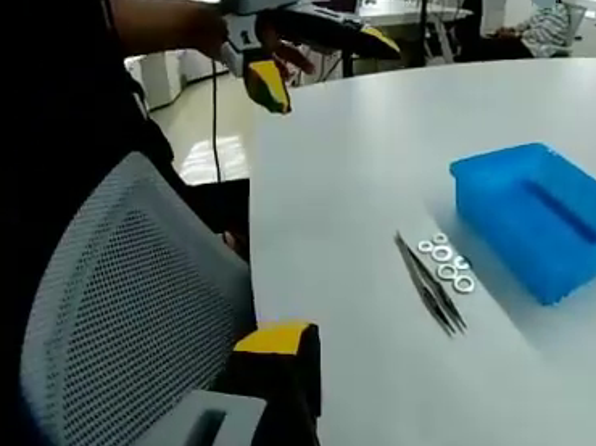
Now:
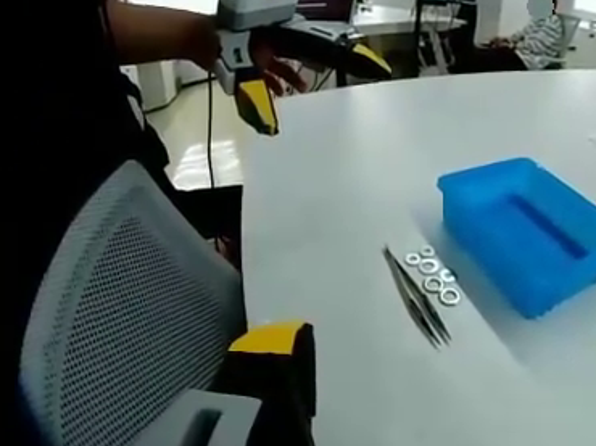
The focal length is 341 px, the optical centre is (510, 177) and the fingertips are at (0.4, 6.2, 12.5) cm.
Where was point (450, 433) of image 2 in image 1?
[464, 424]
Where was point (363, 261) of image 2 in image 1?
[373, 250]
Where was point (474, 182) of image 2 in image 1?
[487, 168]
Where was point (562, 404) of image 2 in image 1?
[579, 392]
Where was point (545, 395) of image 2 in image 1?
[561, 382]
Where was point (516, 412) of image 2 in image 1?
[532, 401]
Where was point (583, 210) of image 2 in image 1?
out of view
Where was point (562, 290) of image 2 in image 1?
[578, 276]
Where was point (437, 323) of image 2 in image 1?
[451, 312]
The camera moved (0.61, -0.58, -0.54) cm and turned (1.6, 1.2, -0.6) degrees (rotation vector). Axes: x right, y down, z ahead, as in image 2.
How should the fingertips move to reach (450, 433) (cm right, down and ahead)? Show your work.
In image 1: (464, 424)
Lens distortion: too large to triangulate
Depth ≈ 17.5 cm
Right of the camera ≈ -4.0 cm
Down from the camera ≈ 16.9 cm
Offset = (right, down, depth) - fingertips = (-4.0, 16.9, 17.5) - (0.4, 6.2, 12.5) = (-4.4, 10.7, 5.0) cm
Between the fingers? no
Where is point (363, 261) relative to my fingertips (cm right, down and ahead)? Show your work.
In image 1: (373, 250)
Lens distortion: too large to triangulate
Depth ≈ 29.7 cm
Right of the camera ≈ -14.1 cm
Down from the camera ≈ 8.0 cm
Offset = (right, down, depth) - fingertips = (-14.1, 8.0, 29.7) - (0.4, 6.2, 12.5) = (-14.5, 1.8, 17.2) cm
Between the fingers? no
